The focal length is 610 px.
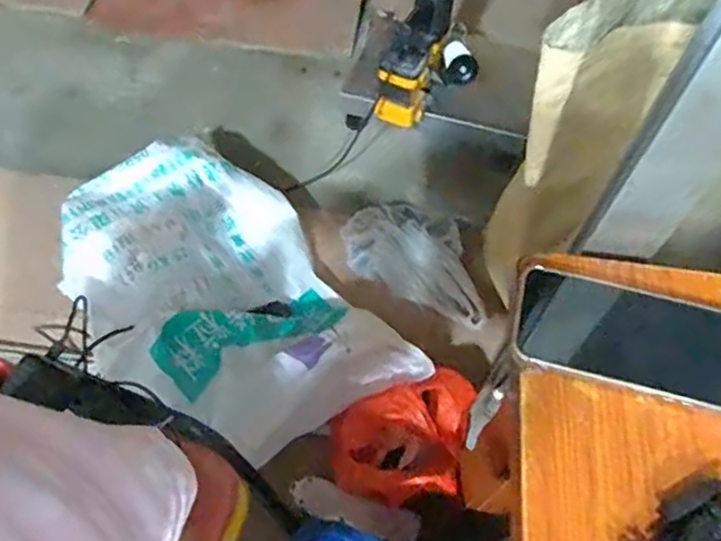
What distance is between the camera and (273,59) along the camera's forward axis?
1.49m

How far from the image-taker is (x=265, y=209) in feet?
3.74

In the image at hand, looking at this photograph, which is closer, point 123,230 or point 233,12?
point 123,230

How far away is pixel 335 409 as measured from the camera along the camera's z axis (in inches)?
36.82

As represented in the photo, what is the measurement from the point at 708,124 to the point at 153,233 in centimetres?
85.1

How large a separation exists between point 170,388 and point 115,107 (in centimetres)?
76.1

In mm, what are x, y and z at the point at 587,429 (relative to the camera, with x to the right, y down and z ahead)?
(154, 108, 416)

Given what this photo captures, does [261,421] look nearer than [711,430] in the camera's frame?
No

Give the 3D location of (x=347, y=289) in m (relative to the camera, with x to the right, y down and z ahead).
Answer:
(-0.025, 0.037, 1.175)

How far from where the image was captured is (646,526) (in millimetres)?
387

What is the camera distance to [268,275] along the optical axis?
43.64 inches

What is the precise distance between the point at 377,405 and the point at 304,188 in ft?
1.70

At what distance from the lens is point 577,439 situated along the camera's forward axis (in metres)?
0.41

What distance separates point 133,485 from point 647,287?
0.39 metres

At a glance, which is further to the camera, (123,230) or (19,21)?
(19,21)

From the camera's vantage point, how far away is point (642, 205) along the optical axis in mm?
450

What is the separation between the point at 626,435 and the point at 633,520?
5.4cm

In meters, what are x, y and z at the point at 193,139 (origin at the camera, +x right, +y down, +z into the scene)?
(-0.309, -0.242, 1.123)

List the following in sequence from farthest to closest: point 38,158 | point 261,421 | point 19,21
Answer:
point 19,21, point 38,158, point 261,421

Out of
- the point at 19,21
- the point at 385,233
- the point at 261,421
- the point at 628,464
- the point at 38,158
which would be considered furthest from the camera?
the point at 19,21

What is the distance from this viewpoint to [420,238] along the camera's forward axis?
1.13 m

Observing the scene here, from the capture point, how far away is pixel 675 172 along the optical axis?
1.371ft

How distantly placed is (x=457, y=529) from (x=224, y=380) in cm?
40.7
